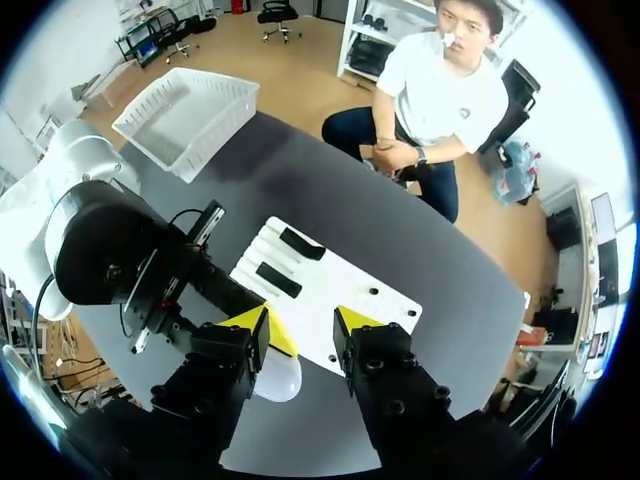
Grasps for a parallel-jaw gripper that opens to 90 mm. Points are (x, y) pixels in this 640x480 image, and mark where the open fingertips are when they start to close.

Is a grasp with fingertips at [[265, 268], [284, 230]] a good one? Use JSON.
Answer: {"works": false, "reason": "finger_hits_object"}

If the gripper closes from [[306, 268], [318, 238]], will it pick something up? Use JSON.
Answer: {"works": true}

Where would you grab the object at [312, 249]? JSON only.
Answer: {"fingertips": [[293, 259], [308, 235]]}

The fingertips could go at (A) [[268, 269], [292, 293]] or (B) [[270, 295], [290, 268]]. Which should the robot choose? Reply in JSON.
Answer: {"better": "B", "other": "too_narrow"}

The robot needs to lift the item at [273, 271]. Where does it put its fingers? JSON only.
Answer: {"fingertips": [[271, 292], [287, 268]]}

